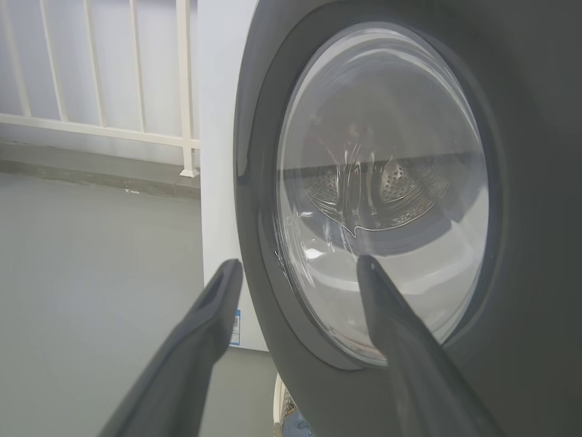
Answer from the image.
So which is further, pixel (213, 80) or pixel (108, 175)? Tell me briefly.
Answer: Pixel (108, 175), I'd say.
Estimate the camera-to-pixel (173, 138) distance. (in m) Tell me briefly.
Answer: It's about 1.234 metres away.
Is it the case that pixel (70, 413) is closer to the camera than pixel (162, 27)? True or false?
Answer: true
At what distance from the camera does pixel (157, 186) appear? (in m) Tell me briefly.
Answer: It's about 1.226 metres away.
